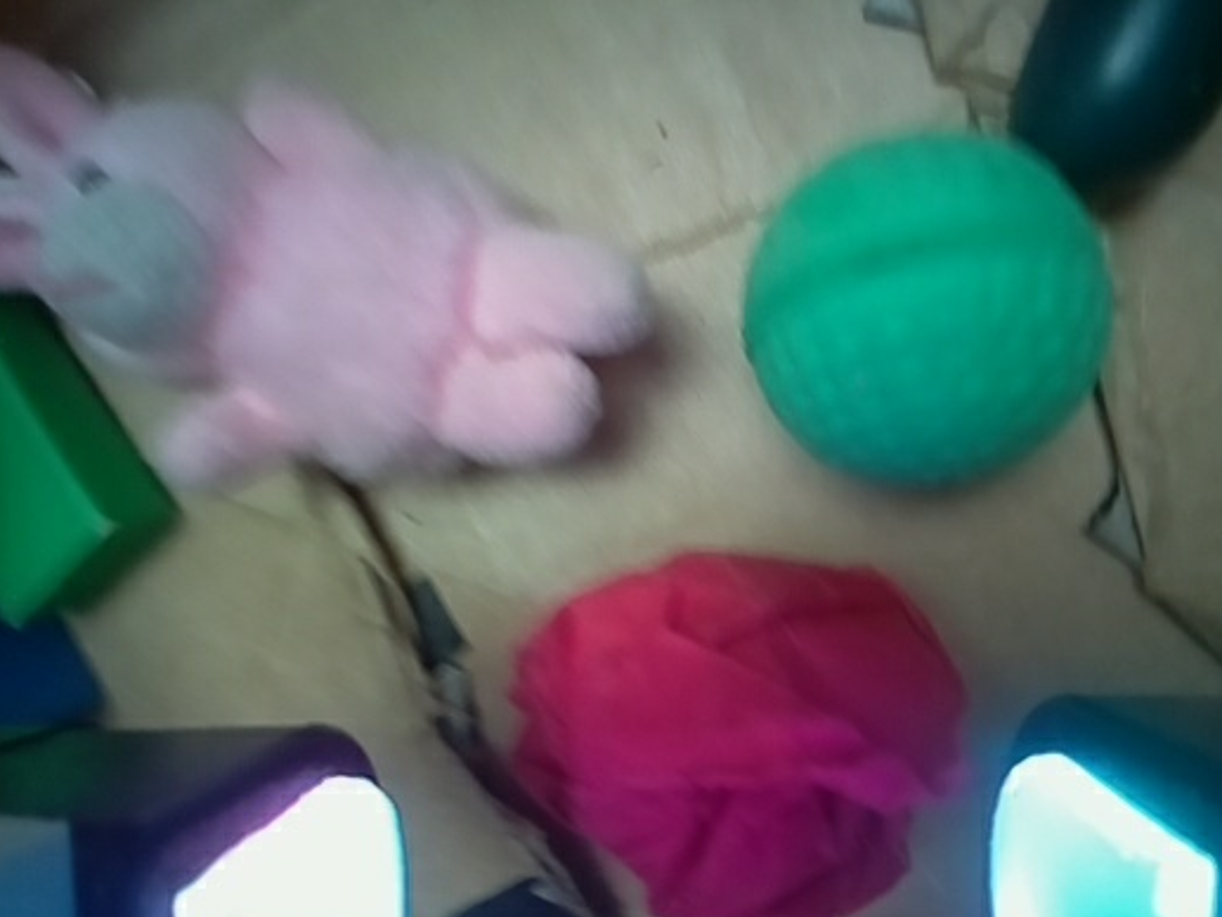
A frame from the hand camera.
Quick one: is the green ball seen at x=927, y=310 under 0.08 metres wide?

Yep.

Is the red paper seen at x=743, y=757 nearer to the camera than the pink plush bunny seen at x=346, y=280, or the other way round? Tell me briefly.

The red paper is in front.

